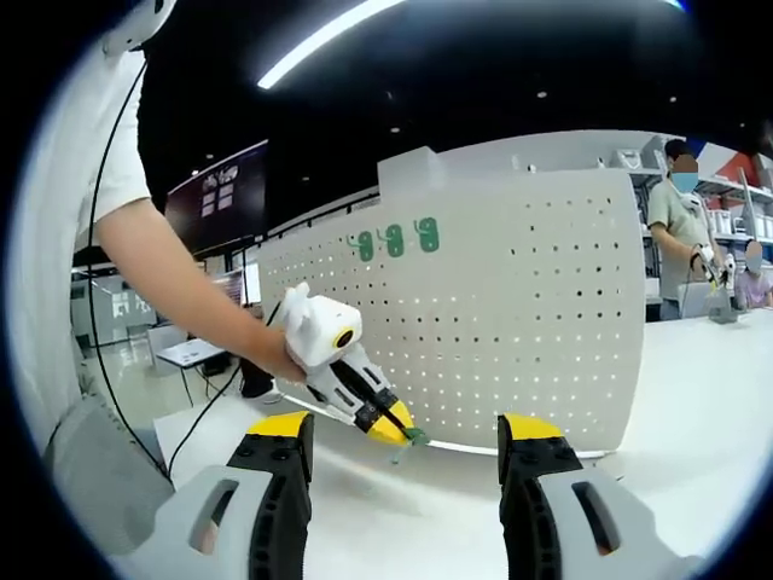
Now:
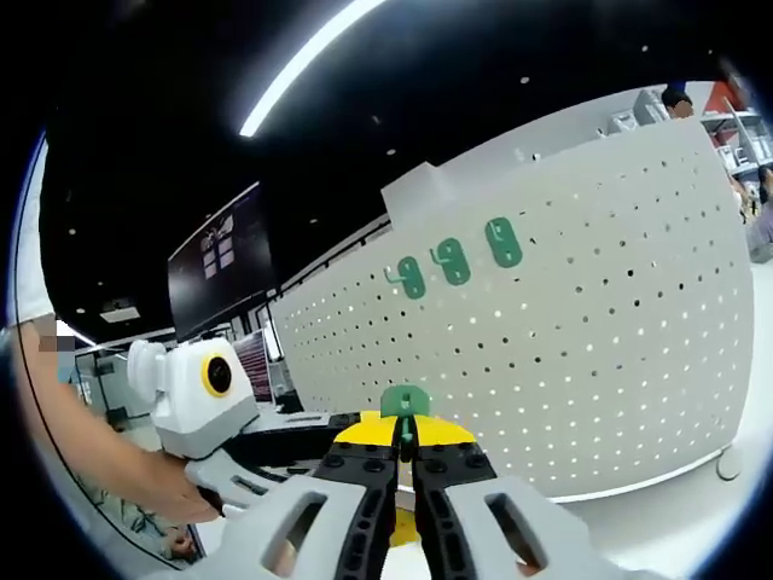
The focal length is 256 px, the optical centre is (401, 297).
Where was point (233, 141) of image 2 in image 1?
[250, 89]
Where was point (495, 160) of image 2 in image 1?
[493, 161]
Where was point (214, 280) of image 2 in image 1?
[208, 219]
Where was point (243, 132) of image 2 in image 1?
[261, 83]
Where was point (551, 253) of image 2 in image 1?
[458, 248]
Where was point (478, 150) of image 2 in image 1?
[479, 148]
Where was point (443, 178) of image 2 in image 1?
[438, 165]
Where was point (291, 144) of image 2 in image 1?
[302, 102]
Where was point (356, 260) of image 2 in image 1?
[332, 226]
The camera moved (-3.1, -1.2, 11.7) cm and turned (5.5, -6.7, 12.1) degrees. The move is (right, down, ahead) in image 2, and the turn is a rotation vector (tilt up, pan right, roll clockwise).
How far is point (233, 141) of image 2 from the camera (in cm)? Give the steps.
In image 1: (250, 89)
Lens distortion: too large to triangulate
Estimated depth ≈ 165.0 cm
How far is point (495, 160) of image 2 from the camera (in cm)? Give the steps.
In image 1: (493, 161)
Lens distortion: too large to triangulate
Estimated depth ≈ 236.5 cm
